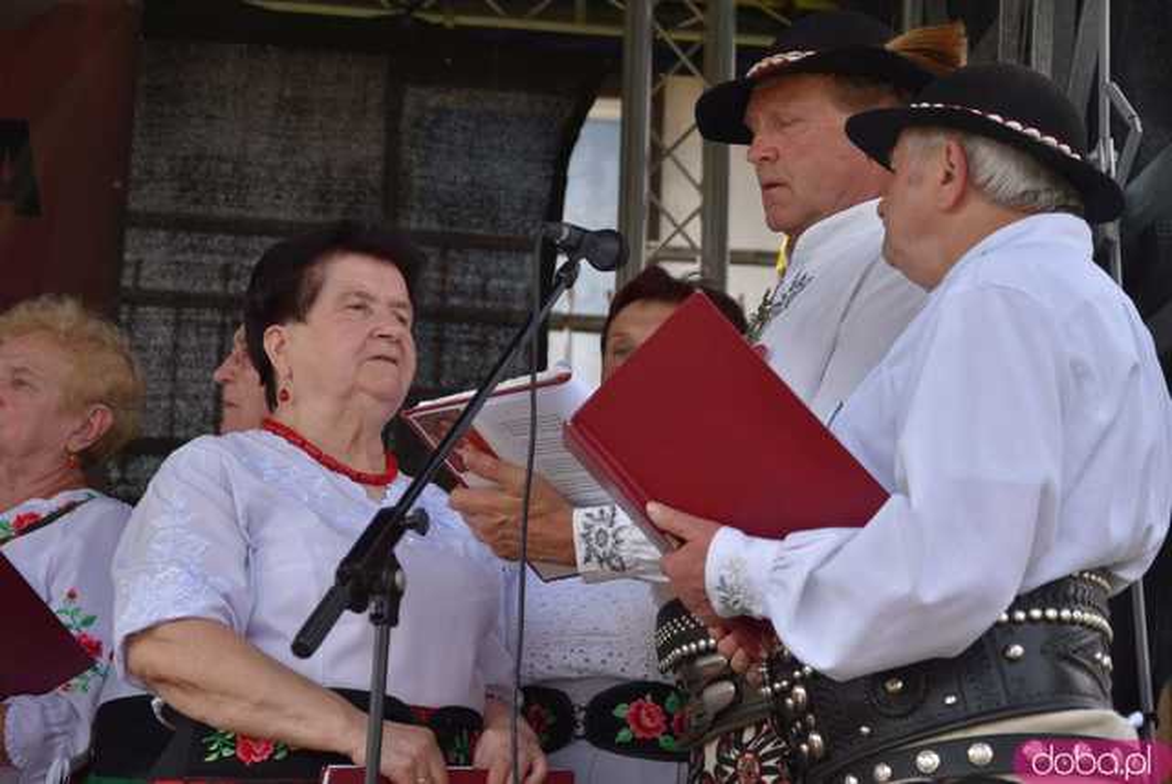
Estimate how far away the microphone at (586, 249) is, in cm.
270.5
